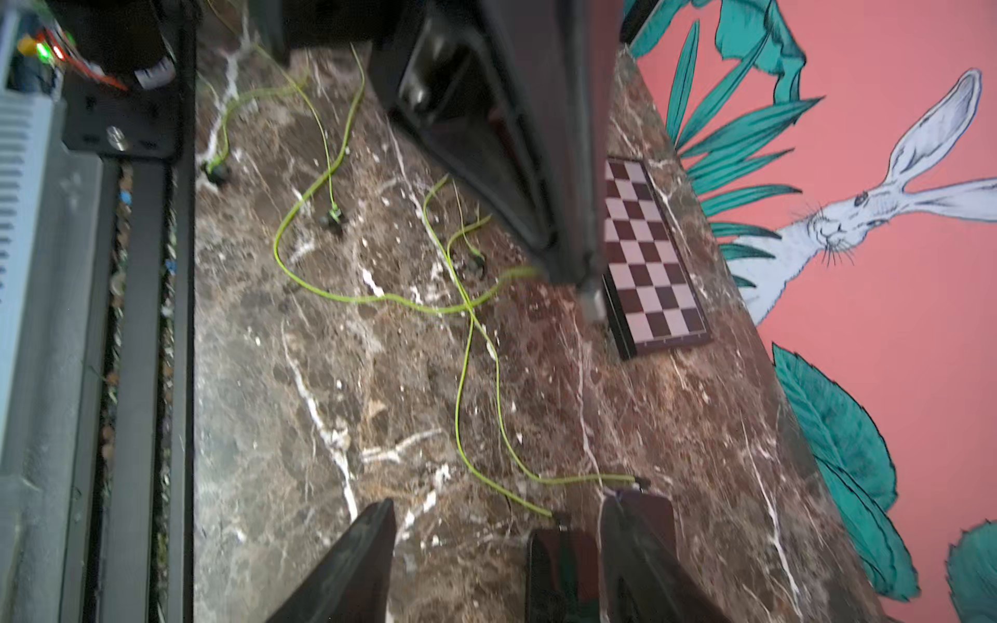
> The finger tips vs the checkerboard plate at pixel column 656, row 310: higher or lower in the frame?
lower
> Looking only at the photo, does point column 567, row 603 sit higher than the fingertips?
no
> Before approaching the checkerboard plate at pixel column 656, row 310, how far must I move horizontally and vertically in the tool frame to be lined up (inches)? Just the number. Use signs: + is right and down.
(7.9, 3.8)
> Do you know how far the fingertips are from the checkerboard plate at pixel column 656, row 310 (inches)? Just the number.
15.9
